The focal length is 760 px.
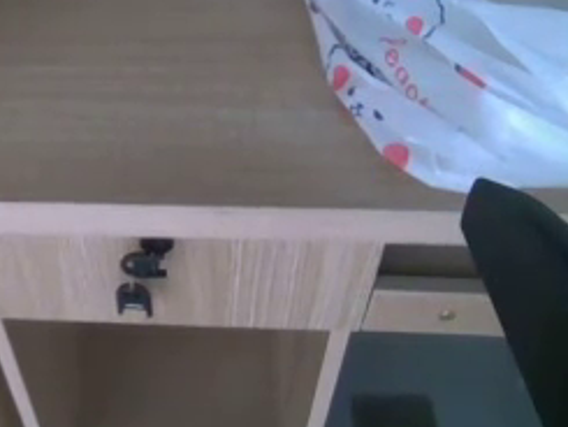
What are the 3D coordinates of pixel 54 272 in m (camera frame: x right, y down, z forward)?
(-0.157, 0.042, 0.506)

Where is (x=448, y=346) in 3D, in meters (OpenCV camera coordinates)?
(0.240, 0.206, 1.233)

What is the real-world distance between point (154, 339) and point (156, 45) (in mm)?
582

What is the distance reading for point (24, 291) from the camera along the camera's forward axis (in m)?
0.521

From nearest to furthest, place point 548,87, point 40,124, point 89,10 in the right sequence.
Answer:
1. point 548,87
2. point 40,124
3. point 89,10

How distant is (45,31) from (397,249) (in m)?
0.299

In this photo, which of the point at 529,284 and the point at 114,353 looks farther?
the point at 114,353

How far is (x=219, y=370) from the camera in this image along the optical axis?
3.369ft

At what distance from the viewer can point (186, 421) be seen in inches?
38.43

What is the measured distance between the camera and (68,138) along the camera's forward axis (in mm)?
482

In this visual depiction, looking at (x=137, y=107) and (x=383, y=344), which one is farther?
(x=383, y=344)

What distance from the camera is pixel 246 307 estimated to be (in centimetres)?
55.3

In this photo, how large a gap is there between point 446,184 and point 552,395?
36.1 cm

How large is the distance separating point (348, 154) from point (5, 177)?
8.42 inches

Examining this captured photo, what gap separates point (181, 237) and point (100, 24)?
19.9 cm

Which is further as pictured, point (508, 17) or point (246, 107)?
point (246, 107)

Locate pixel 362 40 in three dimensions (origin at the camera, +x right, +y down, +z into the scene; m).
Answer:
(0.045, -0.104, 0.490)

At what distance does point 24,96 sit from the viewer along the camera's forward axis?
50.4cm

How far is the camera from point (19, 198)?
0.443 meters

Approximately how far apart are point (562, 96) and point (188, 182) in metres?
0.200

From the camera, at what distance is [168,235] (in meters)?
0.466

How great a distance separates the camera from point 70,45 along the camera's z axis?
21.42 inches

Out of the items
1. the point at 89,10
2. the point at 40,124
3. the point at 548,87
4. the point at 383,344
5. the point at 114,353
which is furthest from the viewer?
the point at 383,344
